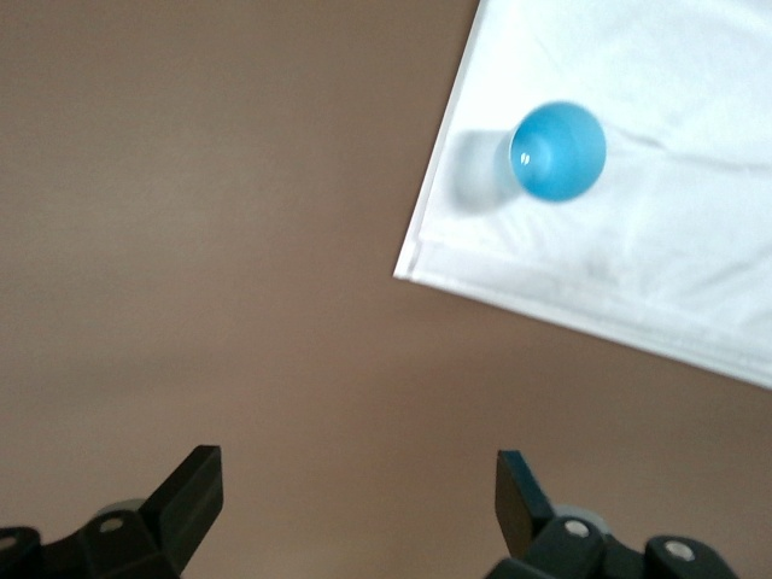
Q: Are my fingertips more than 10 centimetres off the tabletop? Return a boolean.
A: true
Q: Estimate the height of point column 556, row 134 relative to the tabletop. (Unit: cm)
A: 3.7
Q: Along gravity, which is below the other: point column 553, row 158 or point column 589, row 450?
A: point column 589, row 450
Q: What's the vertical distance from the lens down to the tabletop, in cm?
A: 44.6
